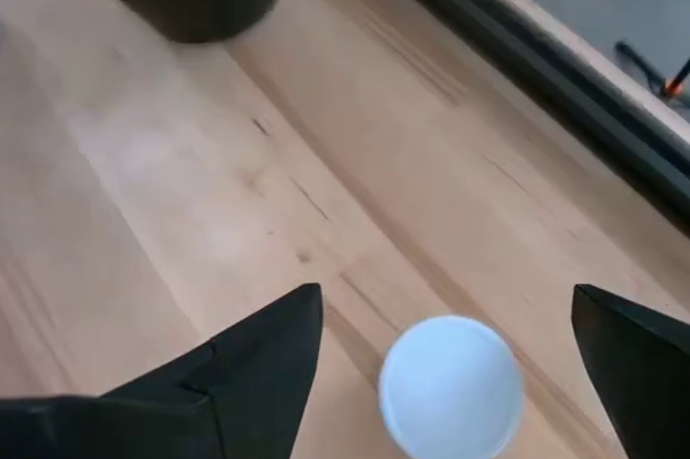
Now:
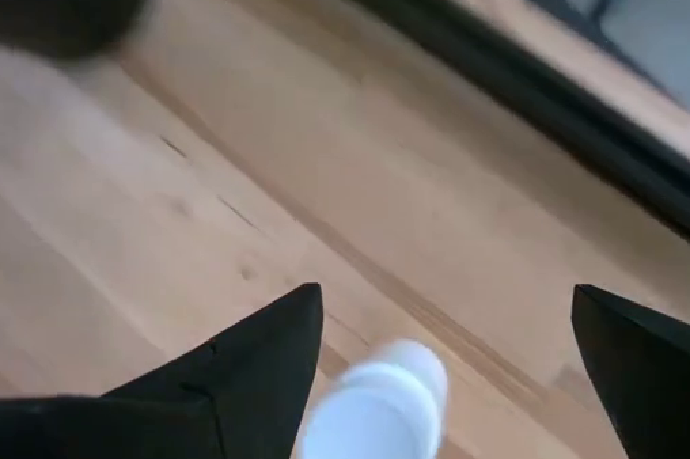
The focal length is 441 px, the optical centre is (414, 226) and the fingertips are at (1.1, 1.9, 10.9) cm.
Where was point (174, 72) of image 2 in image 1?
[277, 62]
